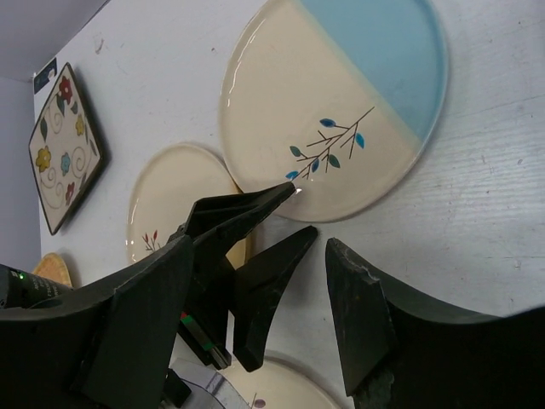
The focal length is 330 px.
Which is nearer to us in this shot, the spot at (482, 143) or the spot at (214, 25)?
The closer one is the spot at (482, 143).
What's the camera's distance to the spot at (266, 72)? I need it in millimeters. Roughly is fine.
I'd estimate 318 millimetres.
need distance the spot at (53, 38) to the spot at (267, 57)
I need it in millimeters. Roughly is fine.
It's about 516 millimetres.
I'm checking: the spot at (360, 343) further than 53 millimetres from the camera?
yes
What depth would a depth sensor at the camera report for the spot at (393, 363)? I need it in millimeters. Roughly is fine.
It's roughly 69 millimetres from the lens.
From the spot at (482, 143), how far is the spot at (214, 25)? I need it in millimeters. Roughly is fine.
Best guess: 295 millimetres.
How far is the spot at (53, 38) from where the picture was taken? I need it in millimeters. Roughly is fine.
About 602 millimetres from the camera.
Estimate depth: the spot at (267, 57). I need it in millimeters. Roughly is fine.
317 millimetres, roughly.
